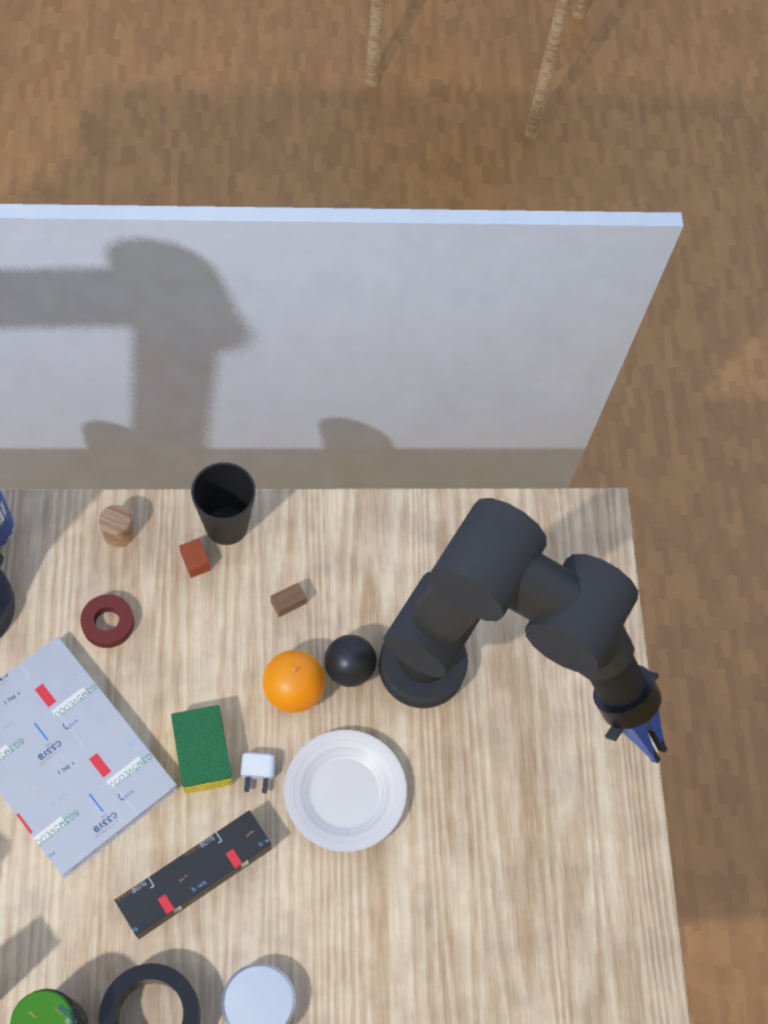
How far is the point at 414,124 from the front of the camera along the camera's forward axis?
3.053 meters

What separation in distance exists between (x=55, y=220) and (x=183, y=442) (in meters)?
0.582

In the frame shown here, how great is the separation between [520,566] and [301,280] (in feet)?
1.873

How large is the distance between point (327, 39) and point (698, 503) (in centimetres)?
137.2

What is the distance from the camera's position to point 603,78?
314.4 cm

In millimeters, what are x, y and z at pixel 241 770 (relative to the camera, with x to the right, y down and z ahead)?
(-175, 317, 1680)

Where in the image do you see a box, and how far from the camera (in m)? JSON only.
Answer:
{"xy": [193, 874], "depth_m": 1.607}

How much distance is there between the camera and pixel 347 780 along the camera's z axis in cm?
170.0

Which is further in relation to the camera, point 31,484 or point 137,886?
point 31,484

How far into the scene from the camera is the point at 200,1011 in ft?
5.170

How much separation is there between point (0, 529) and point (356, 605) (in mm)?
469

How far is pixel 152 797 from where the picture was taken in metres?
1.655

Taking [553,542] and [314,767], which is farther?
[553,542]

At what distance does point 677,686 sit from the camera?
254.9 centimetres

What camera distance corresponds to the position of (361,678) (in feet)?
5.614

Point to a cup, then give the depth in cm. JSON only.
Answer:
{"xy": [224, 500], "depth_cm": 182.7}

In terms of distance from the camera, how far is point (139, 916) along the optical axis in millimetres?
1584

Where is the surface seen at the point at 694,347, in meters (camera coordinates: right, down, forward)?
(0.648, -0.343, 2.859)

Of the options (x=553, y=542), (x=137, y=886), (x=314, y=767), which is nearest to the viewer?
(x=137, y=886)
